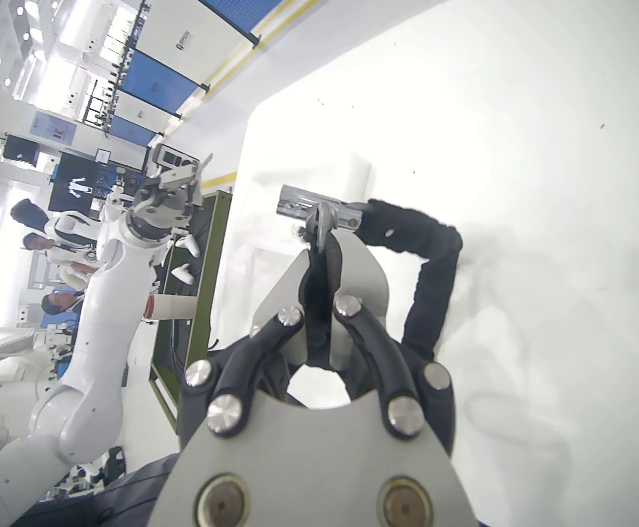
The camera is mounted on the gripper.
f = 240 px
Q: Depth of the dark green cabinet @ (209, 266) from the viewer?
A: ~27.3 inches
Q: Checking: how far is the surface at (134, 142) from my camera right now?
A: ~198.8 inches
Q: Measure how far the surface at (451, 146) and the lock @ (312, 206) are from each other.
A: ~9.0 inches
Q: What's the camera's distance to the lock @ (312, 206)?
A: ~5.4 inches
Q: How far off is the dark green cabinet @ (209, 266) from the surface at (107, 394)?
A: ~15.2 inches
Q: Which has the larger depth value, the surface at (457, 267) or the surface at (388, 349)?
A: the surface at (457, 267)
